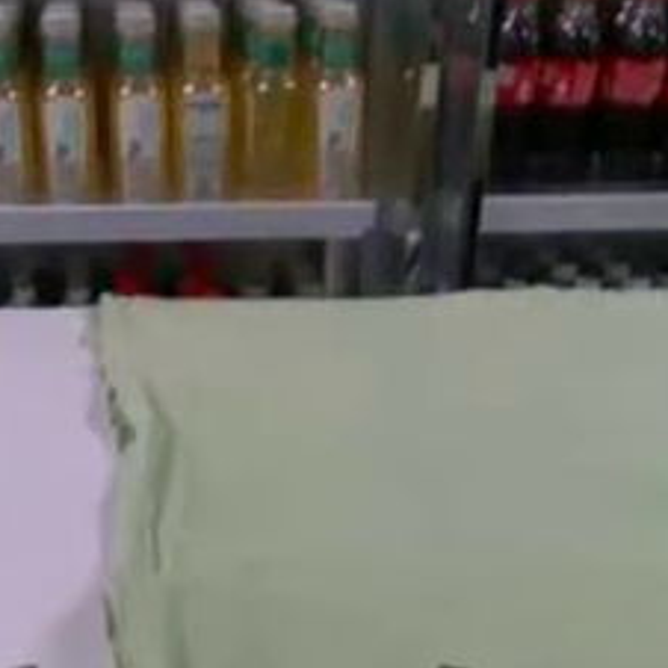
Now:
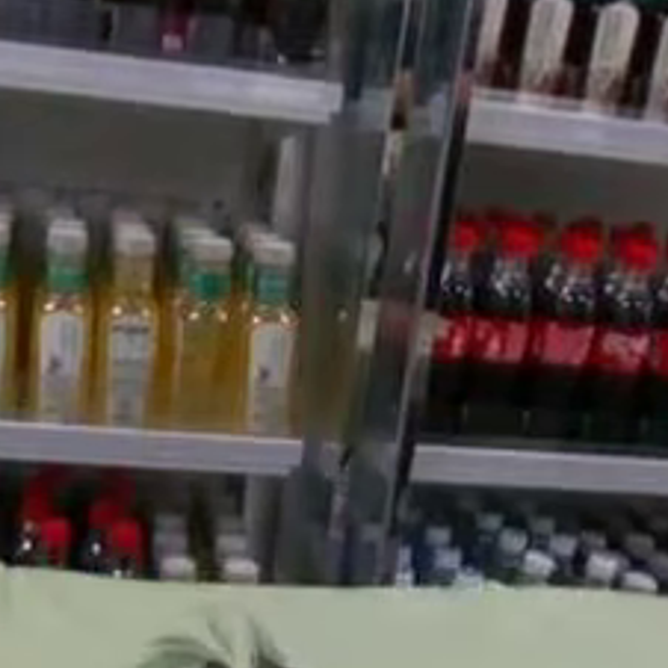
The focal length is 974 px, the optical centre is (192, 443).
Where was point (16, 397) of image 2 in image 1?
[101, 184]
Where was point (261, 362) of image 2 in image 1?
[330, 127]
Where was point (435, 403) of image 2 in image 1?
[503, 154]
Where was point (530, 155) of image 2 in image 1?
out of view
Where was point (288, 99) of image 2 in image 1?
out of view
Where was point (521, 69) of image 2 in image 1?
out of view
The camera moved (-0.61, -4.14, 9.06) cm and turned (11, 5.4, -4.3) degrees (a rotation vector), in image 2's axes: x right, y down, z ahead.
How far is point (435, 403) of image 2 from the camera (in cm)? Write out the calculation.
Same point in image 1: (503, 154)
Lens distortion: small
With the camera's turn undone = (503, 154) rotated by (-11, -5.4, 4.3) degrees = (408, 372)
Shift in y = 372 - 403 = -31 px
Pixels from centre = 372 - 443 = -71 px
Depth = (focal length * move down - pixels from centre * move ahead) / shift = (974 * (-4.14) - (-71) * 9.06) / (-31) = (-4032.36 - (-643.26)) / (-31) = -3389.1 / (-31) = 109.3 cm
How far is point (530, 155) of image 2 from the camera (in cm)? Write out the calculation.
Same point in image 1: out of view, so can't triangulate
Depth ≈ 131.2 cm
